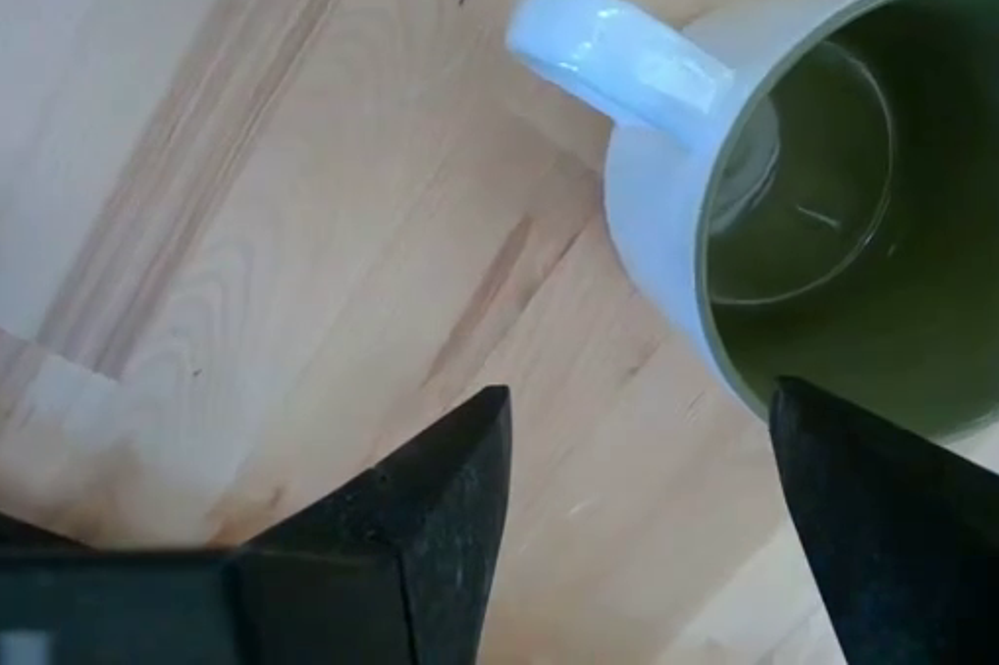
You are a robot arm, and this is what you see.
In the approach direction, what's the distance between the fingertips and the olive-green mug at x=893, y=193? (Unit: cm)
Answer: 10.4 cm.
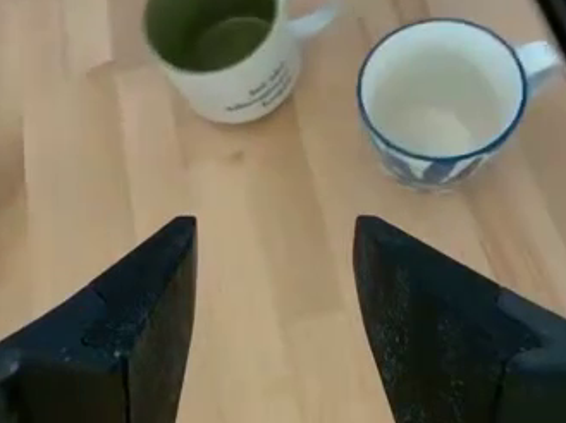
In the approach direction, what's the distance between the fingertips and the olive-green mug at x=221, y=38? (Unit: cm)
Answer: 36.1 cm.
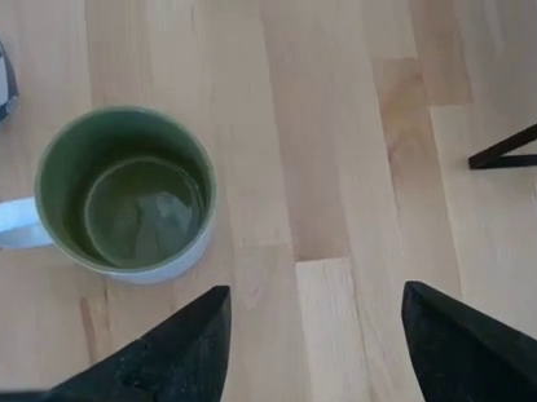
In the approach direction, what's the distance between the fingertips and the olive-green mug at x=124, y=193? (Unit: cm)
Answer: 20.3 cm.
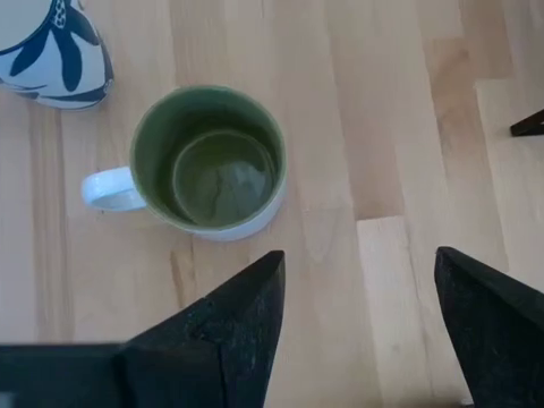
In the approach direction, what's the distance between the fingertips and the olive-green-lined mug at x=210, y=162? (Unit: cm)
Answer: 20.8 cm.
